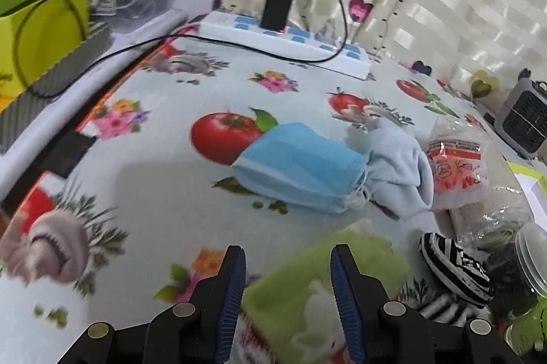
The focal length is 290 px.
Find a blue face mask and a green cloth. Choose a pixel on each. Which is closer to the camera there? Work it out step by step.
Blue face mask: pixel (290, 165), depth: about 20.5 cm
Green cloth: pixel (290, 308), depth: about 12.8 cm
Comparison: 12.8 < 20.5
Closer: green cloth
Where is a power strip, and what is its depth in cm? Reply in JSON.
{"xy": [295, 42], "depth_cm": 38.0}
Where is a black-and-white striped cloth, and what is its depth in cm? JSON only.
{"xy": [461, 274], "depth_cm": 17.1}
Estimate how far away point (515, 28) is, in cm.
39.8
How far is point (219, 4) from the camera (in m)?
0.473
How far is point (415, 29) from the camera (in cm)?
45.3
